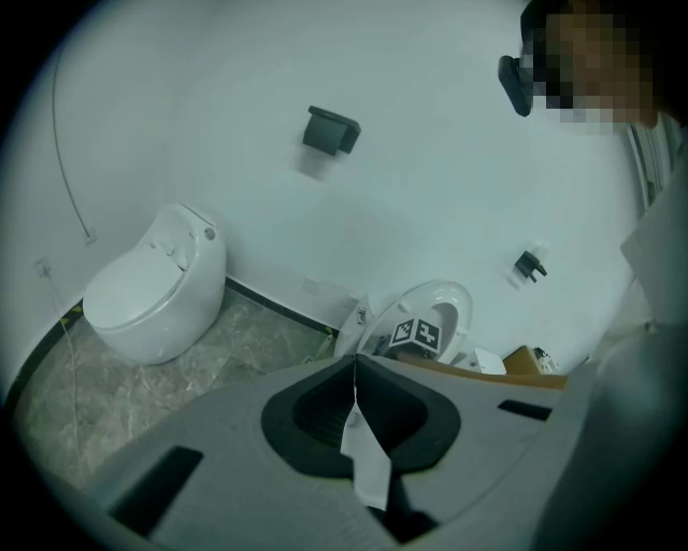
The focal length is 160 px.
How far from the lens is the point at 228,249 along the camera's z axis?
0.840 meters

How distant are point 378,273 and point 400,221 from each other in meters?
0.272

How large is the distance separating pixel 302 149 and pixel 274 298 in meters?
0.847

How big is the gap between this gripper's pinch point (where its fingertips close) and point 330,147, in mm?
601

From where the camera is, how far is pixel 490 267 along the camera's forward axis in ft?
2.242

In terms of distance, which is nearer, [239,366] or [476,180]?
[476,180]

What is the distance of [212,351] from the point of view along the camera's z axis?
65.7 cm

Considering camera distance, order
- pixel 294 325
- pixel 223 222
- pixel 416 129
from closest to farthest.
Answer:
pixel 416 129 < pixel 223 222 < pixel 294 325

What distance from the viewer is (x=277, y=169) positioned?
0.595 metres

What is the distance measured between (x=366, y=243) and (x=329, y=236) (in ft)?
0.558

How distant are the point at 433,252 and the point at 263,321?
104.6 centimetres

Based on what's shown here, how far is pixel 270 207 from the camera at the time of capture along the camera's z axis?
2.251ft

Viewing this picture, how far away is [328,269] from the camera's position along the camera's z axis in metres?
0.820

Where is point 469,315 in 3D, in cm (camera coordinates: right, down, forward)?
(39.6, 13.5, 46.6)

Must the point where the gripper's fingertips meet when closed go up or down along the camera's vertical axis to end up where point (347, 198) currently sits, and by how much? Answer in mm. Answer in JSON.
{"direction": "up", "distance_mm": 371}

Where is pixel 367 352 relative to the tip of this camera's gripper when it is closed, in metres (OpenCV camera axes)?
(0.046, 0.199, 0.392)

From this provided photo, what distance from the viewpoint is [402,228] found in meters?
0.664

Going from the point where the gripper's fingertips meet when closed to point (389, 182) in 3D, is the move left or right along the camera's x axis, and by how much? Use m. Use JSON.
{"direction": "right", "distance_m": 0.145}

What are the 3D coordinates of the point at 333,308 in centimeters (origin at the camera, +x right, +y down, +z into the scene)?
(-10.0, 19.5, 95.3)

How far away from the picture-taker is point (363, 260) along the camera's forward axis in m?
0.768

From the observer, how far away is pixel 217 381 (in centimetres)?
57.1

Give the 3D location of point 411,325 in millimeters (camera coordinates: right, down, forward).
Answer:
(125, 104, 318)

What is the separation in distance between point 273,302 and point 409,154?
3.542 feet

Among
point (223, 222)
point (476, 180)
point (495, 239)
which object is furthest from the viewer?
point (223, 222)

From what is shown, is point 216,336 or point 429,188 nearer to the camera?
point 429,188

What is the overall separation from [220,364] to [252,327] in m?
0.280

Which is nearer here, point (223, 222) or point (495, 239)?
point (495, 239)
